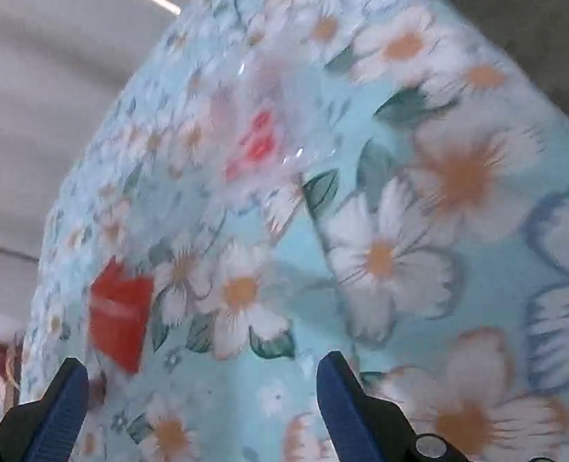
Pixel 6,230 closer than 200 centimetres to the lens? yes
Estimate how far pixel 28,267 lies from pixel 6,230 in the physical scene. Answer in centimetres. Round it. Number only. 18
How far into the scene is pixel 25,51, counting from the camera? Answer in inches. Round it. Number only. 38
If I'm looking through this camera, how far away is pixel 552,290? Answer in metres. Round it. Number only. 0.13
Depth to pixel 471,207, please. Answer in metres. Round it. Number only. 0.16
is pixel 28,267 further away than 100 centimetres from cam yes
